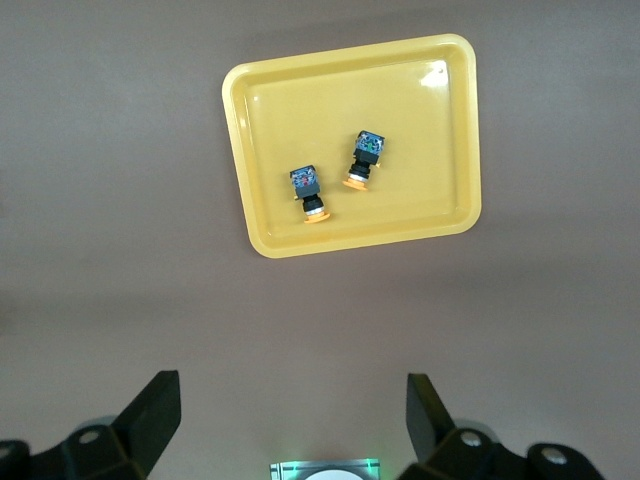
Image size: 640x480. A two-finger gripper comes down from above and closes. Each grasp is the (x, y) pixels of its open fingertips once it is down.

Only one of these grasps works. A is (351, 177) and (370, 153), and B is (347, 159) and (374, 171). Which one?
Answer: B

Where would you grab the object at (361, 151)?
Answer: [[345, 154], [381, 166]]

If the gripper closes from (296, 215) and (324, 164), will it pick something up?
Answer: Yes

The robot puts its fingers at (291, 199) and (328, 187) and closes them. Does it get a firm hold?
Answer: Yes

